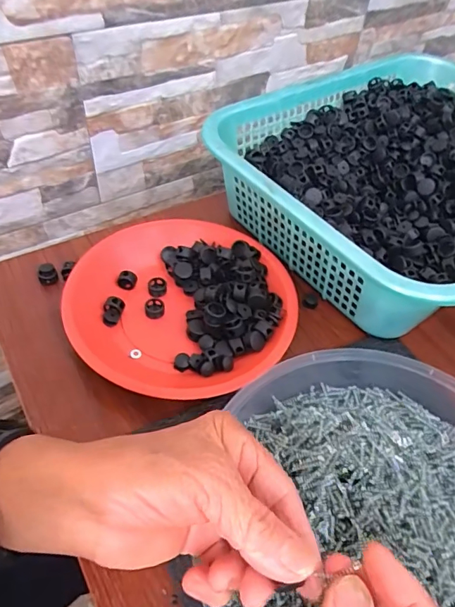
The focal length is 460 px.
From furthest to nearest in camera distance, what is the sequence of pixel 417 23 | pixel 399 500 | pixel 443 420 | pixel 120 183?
pixel 417 23 > pixel 120 183 > pixel 443 420 > pixel 399 500

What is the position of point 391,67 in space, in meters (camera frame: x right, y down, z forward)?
(0.204, -0.292, 0.570)

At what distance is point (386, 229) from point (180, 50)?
29.8 centimetres

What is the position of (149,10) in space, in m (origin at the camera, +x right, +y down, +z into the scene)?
(-0.078, -0.293, 0.460)

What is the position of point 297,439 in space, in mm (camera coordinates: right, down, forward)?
(47, 92, 311)

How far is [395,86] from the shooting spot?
0.57 m

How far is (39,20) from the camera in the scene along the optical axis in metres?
0.41

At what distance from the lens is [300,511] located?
222mm

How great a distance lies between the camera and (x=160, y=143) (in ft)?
1.88

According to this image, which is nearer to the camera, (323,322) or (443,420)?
(443,420)

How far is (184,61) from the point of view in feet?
1.70

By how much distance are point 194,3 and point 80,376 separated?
39.3 centimetres

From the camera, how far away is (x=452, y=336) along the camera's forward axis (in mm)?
424

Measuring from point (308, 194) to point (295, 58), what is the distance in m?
0.27

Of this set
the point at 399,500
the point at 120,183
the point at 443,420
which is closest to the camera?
the point at 399,500

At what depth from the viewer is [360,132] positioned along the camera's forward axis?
0.52 metres

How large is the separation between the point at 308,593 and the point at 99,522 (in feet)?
0.32

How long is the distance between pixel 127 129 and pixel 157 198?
115 mm

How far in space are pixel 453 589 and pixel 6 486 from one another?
0.24 metres

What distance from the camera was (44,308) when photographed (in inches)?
16.43

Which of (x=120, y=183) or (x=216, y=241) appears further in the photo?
(x=120, y=183)

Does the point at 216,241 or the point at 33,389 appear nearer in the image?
the point at 33,389

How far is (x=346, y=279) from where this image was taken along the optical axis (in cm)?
38.4
